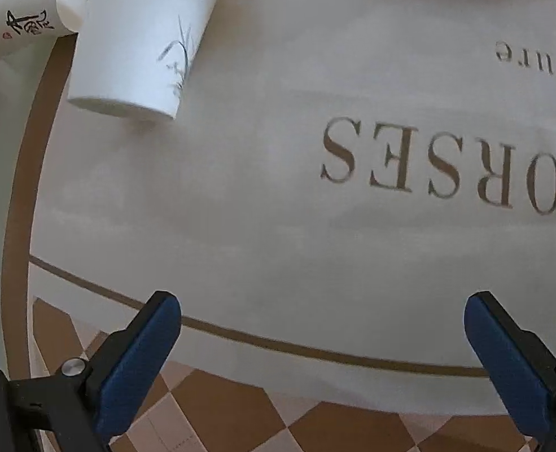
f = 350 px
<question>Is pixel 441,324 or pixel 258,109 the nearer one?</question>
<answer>pixel 441,324</answer>
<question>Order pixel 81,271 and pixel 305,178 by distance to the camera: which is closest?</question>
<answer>pixel 305,178</answer>
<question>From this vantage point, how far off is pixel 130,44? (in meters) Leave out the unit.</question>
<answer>0.114</answer>
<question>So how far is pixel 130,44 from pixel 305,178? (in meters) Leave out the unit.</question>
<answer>0.093</answer>
